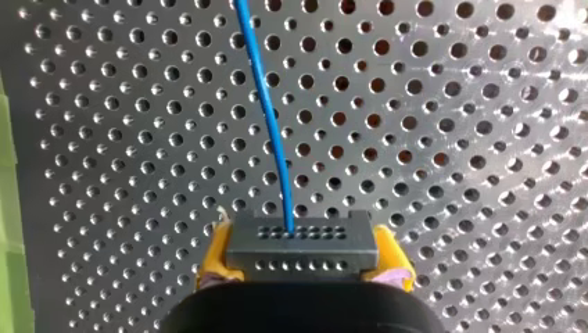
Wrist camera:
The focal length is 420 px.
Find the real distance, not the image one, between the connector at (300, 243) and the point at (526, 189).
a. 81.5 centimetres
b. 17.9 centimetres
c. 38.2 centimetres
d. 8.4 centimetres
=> b.
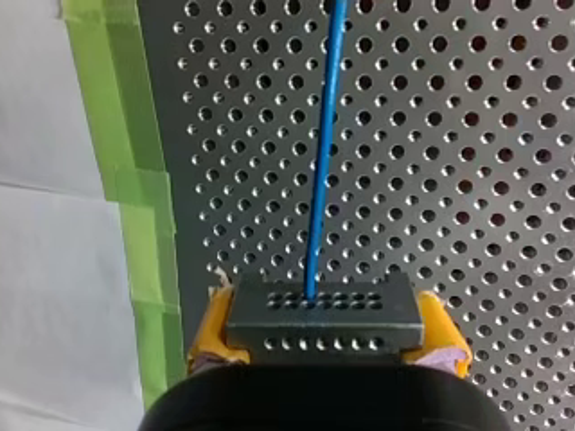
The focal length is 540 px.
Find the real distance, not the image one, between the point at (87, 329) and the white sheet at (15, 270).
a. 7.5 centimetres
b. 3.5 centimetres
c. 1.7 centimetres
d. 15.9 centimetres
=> a.
